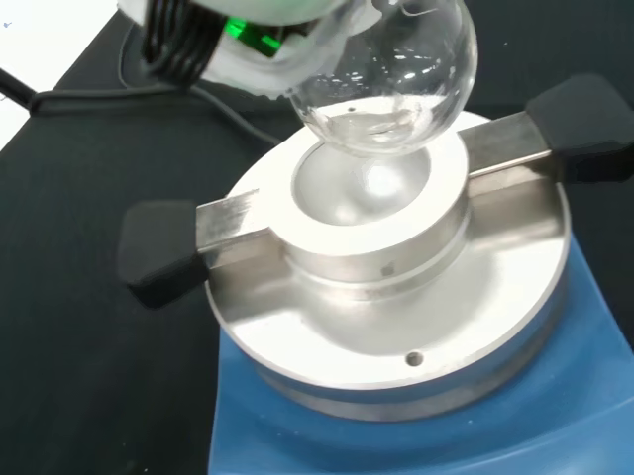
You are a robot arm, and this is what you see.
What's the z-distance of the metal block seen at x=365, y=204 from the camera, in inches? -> 8.9
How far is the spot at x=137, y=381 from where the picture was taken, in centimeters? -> 33.1
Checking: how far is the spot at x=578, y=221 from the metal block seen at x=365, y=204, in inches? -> 6.3
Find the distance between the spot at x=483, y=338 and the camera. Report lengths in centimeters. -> 19.5
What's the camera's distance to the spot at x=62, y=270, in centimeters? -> 40.1
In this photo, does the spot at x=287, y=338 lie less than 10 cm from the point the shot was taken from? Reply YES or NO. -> NO.
